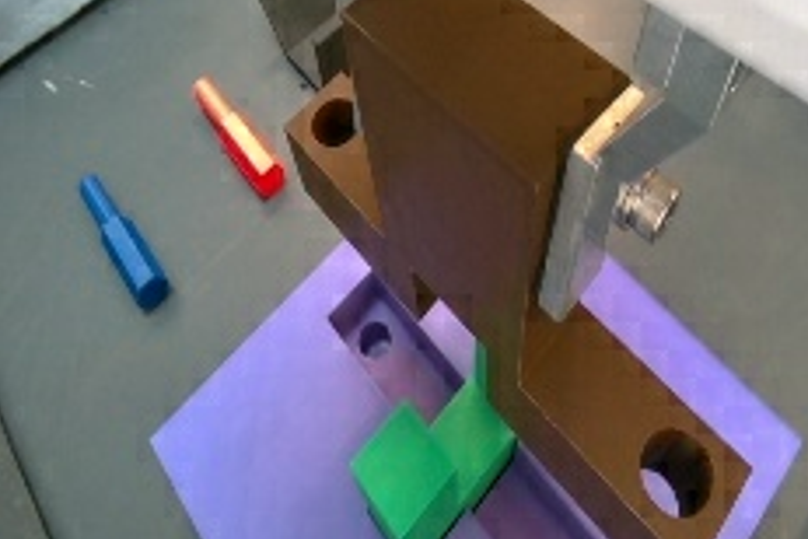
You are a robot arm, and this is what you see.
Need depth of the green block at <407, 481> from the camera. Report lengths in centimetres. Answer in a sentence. Looking through the camera, the green block at <407, 481> is about 21.0 centimetres away.
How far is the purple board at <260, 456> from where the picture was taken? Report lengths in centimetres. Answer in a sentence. The range from the camera to the purple board at <260, 456> is 27.2 centimetres.
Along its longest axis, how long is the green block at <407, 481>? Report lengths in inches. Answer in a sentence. The object referred to as the green block at <407, 481> is roughly 2.1 inches long.
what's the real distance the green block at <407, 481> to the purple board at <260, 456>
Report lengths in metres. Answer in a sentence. In the real scene, the green block at <407, 481> and the purple board at <260, 456> are separated by 0.098 metres, point to point.
